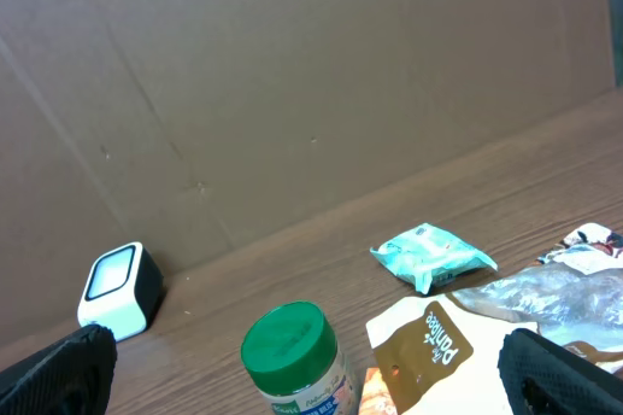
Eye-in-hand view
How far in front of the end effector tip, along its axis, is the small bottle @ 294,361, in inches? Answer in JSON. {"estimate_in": 4.5}
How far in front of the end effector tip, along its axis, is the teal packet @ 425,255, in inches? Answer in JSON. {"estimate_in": 10.2}
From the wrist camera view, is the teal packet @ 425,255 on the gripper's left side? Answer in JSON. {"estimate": false}
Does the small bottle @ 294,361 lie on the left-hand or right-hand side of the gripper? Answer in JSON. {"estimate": "left"}
